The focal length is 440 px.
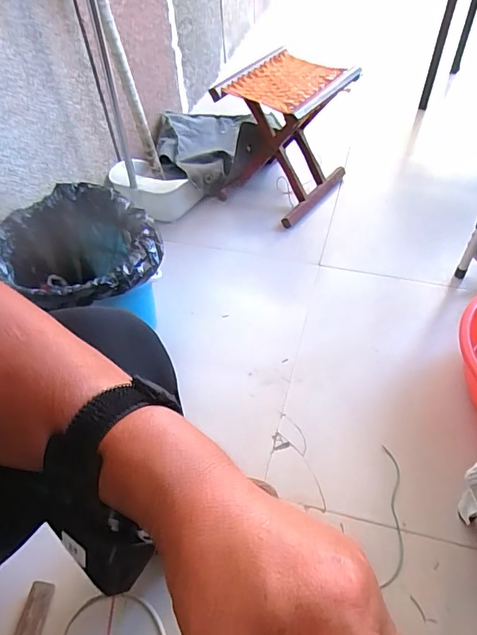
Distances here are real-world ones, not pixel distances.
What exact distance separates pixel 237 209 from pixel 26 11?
1.996 ft

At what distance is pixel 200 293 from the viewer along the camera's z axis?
41.82 inches

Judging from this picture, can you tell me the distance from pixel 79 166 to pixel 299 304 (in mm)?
632

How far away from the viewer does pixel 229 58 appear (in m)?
1.782

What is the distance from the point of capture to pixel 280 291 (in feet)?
3.396

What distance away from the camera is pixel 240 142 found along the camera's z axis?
128.3 centimetres

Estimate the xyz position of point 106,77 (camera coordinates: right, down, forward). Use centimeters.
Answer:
(-33.1, -60.2, 118.2)

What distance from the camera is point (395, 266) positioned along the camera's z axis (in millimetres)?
1238

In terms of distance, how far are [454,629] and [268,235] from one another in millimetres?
927

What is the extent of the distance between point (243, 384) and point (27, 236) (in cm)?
51.3

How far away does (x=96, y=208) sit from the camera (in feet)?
2.989

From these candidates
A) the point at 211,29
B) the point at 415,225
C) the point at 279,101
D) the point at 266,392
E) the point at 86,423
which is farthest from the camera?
the point at 211,29

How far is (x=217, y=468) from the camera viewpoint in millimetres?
207

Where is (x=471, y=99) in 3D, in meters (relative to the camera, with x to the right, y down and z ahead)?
(0.857, -0.794, 1.648)

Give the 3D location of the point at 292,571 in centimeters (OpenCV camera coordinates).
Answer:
(2.1, 9.9, 16.2)

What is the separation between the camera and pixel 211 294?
1062 millimetres

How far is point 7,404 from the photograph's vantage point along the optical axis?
0.240 metres

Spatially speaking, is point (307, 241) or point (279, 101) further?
point (307, 241)

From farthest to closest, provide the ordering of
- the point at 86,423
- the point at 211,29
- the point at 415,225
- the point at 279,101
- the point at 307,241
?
the point at 211,29 → the point at 415,225 → the point at 307,241 → the point at 279,101 → the point at 86,423

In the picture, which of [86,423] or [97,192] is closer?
[86,423]

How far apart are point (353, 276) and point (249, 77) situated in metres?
0.549

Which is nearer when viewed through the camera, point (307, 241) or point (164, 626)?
point (164, 626)

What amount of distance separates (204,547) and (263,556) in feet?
0.080
